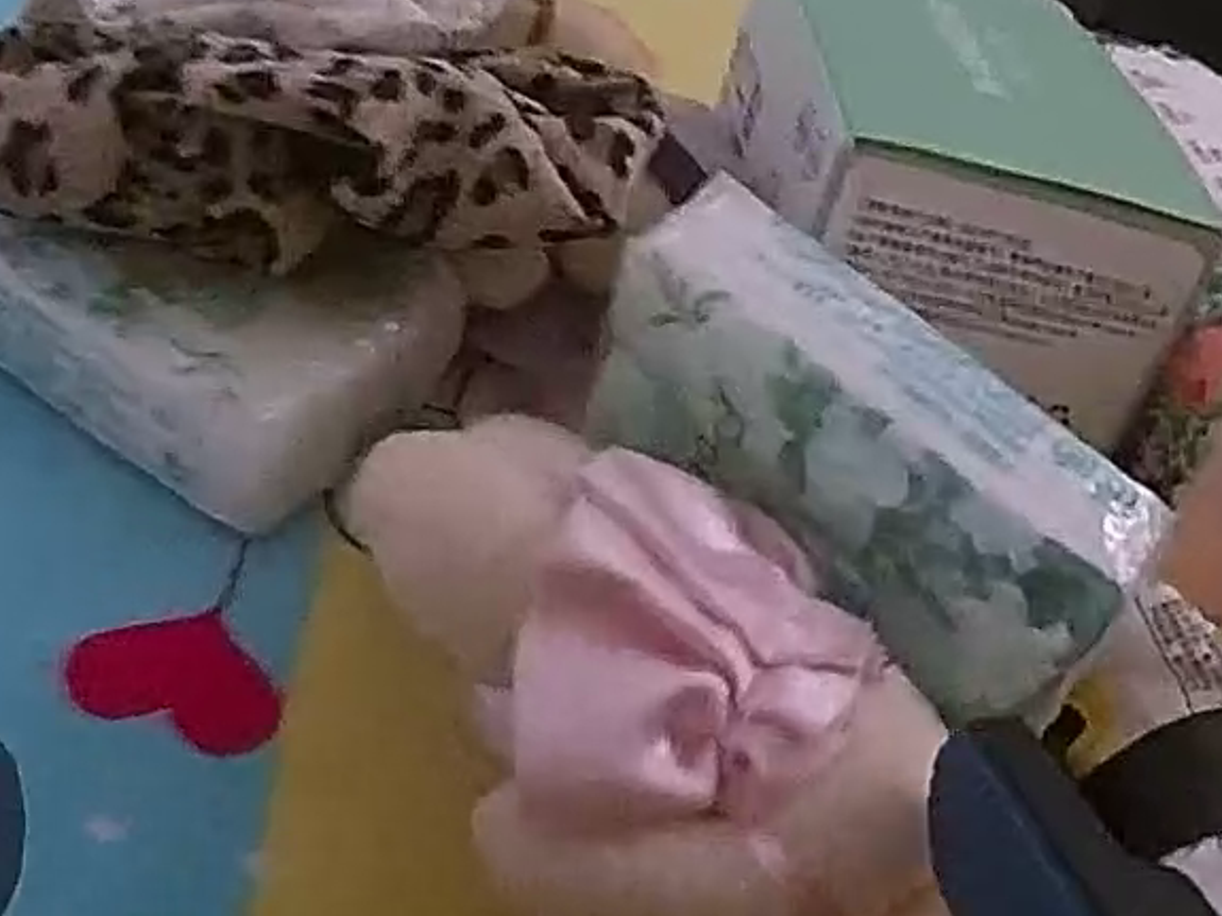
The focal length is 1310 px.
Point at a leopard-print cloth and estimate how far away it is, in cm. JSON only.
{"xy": [219, 145], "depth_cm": 16.1}
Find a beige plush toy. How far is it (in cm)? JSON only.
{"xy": [715, 757], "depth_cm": 11.6}
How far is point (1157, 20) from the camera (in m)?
1.71
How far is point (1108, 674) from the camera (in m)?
0.15
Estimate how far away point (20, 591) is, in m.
0.16
